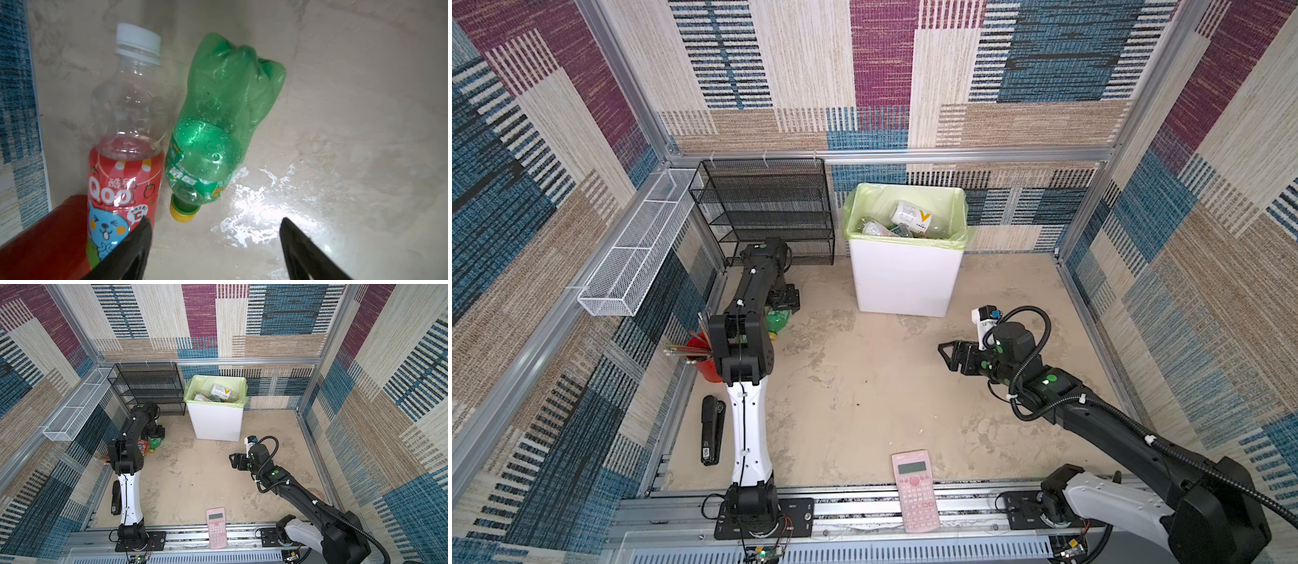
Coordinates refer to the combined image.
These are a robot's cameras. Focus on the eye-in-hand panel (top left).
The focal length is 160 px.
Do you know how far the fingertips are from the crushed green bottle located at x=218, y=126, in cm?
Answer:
5.7 cm
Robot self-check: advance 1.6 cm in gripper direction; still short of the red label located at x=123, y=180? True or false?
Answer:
True
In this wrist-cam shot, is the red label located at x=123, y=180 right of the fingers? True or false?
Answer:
False
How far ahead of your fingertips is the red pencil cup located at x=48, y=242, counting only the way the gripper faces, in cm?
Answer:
2.7 cm
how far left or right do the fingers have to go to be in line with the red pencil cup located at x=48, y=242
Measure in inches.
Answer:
6.3 in left
